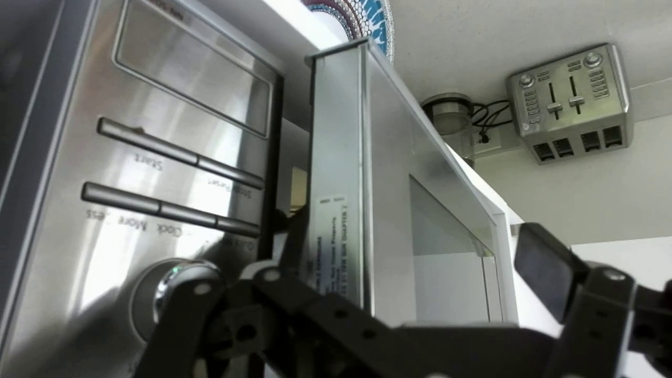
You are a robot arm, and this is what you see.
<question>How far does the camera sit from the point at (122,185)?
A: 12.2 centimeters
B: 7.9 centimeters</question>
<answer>A: 12.2 centimeters</answer>
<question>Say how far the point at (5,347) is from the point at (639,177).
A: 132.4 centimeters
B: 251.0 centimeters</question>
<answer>A: 132.4 centimeters</answer>
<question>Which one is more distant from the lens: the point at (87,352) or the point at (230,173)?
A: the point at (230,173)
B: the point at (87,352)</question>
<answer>A: the point at (230,173)</answer>
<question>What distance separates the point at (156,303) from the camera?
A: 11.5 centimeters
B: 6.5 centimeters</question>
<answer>A: 11.5 centimeters</answer>
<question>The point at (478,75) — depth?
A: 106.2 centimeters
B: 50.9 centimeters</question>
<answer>A: 106.2 centimeters</answer>
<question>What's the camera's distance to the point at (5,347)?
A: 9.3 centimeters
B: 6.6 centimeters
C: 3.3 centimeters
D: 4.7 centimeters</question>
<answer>A: 9.3 centimeters</answer>
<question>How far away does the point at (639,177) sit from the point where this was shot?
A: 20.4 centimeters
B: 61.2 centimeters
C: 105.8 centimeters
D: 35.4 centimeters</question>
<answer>C: 105.8 centimeters</answer>
